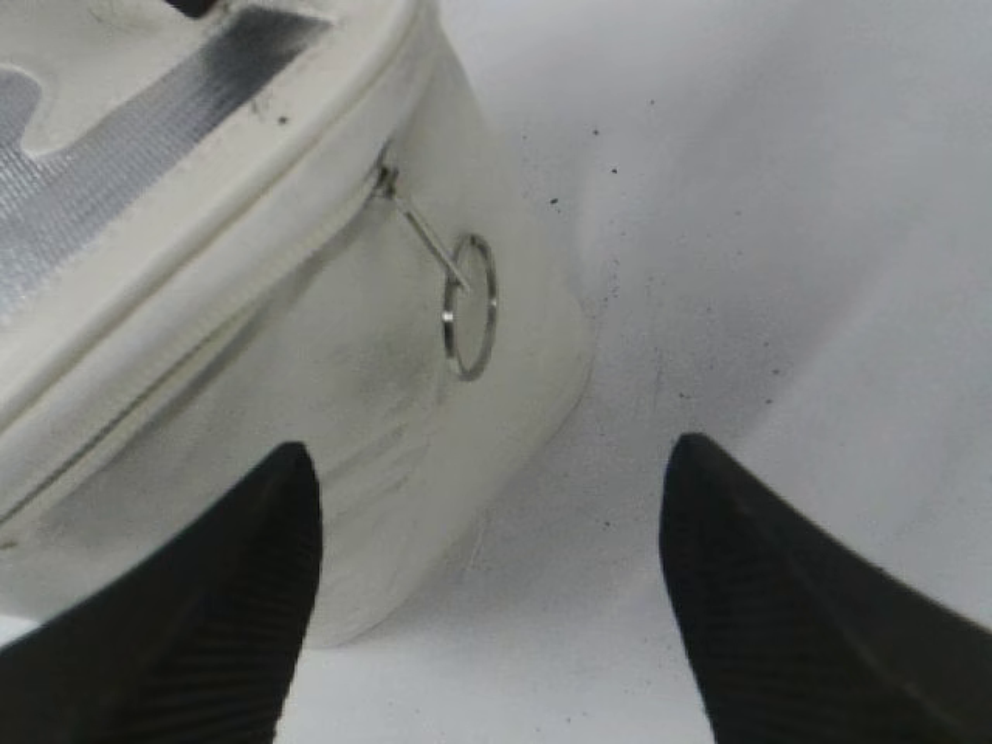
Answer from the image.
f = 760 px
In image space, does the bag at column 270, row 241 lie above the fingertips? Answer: yes
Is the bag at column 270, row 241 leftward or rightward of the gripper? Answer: left
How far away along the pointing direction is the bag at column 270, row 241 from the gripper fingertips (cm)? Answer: 1.3
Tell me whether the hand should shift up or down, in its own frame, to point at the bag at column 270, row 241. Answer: up
